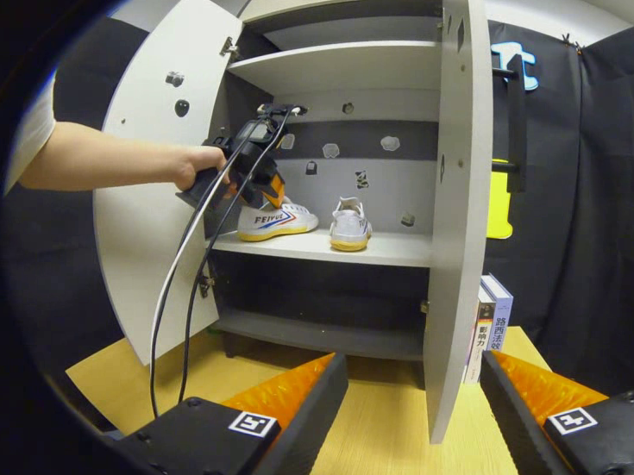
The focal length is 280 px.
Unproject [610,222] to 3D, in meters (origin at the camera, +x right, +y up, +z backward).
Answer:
(0.898, 0.054, -0.487)

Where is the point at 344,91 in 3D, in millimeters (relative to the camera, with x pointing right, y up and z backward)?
(43, 454, -665)

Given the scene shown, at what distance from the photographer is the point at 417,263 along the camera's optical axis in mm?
413

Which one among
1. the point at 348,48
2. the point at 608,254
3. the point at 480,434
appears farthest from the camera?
the point at 608,254

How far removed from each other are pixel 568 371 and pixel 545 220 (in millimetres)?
693

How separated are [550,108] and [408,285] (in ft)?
2.955

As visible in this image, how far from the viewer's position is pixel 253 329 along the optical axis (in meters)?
0.556

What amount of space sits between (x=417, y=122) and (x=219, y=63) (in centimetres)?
52.5

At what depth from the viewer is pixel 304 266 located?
2.662 ft

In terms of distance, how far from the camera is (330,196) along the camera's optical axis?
0.732 metres

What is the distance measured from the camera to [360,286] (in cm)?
76.5

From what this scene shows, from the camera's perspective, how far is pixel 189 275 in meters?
0.519

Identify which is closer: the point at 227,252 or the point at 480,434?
the point at 480,434

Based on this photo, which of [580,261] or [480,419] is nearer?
[480,419]

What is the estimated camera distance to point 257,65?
1.674 ft

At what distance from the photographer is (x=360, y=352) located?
18.29 inches

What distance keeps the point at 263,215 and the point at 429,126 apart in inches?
18.51

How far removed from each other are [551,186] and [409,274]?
635 mm

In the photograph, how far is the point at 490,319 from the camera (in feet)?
1.380

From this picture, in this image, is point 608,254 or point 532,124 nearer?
point 608,254

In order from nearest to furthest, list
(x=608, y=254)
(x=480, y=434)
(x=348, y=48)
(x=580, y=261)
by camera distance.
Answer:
(x=480, y=434) < (x=348, y=48) < (x=608, y=254) < (x=580, y=261)

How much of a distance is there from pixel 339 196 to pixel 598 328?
0.975 metres

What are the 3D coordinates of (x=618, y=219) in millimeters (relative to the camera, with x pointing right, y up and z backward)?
(895, 66, -448)
